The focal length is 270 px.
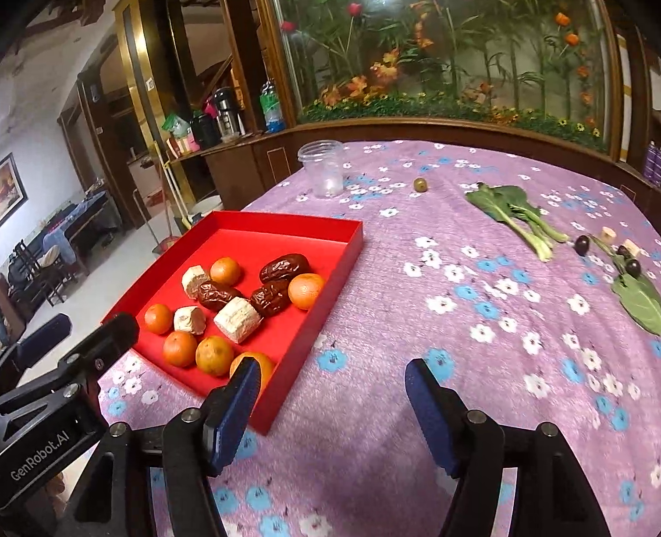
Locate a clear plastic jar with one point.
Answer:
(325, 168)

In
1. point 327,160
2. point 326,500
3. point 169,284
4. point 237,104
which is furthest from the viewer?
point 237,104

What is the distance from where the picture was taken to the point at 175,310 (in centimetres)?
26.9

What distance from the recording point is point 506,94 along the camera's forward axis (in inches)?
34.91

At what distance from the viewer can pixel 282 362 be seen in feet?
0.57

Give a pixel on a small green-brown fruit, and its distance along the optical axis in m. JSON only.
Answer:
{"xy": [420, 184], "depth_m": 0.405}

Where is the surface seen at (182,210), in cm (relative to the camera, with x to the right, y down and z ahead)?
(-122.7, -50.6, 196.1)

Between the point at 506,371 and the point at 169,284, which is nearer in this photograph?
the point at 506,371

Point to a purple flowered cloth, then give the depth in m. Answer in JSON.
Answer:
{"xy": [467, 339], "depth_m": 0.193}

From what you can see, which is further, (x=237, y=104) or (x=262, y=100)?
(x=237, y=104)

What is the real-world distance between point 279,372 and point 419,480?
0.12 metres

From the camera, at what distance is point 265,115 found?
4.419 feet

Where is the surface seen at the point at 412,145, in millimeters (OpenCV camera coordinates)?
(207, -319, 617)

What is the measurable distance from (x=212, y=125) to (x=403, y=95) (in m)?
1.16

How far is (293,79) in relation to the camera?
4.075ft

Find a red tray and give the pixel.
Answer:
[345,247]

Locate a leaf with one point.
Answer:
(643, 304)

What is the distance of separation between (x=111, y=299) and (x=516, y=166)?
2721 millimetres

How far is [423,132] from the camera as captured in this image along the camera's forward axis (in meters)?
1.13

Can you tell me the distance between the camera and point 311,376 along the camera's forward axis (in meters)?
0.19

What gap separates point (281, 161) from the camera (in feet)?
4.87

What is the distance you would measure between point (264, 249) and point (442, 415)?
0.977 ft
